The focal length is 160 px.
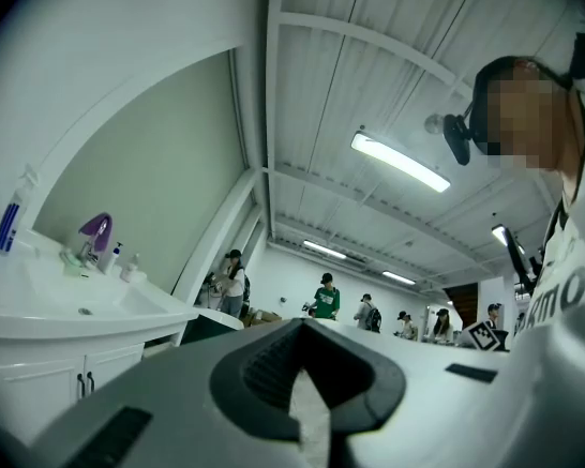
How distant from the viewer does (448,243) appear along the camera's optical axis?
2.19 meters

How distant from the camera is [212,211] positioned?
186.5 cm

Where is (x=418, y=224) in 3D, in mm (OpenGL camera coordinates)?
(2086, 178, -2266)

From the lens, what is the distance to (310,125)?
171.8 centimetres

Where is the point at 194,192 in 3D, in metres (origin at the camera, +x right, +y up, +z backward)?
(-0.944, 0.406, -1.426)

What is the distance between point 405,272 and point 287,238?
341.3 cm

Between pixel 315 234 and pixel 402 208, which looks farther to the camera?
pixel 315 234

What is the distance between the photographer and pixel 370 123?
1432 mm

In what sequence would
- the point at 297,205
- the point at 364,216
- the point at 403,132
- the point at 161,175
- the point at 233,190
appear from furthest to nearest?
the point at 297,205, the point at 364,216, the point at 233,190, the point at 403,132, the point at 161,175

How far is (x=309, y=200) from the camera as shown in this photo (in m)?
3.01

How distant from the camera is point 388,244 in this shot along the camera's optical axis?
333.0cm

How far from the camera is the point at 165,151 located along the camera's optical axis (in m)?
0.92

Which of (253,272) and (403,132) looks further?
(253,272)

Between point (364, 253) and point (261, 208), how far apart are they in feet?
8.62

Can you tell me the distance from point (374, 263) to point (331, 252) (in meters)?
1.35

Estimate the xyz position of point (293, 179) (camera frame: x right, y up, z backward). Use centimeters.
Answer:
(0.3, 81.8, -236.1)

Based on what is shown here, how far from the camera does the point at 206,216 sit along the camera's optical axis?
177.6cm

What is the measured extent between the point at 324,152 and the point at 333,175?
396 mm

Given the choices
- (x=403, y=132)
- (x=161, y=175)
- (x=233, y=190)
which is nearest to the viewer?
(x=161, y=175)

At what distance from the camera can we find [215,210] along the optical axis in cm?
193.3

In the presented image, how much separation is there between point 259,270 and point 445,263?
15.978 ft

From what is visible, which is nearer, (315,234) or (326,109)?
(326,109)

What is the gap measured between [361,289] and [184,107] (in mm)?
5027
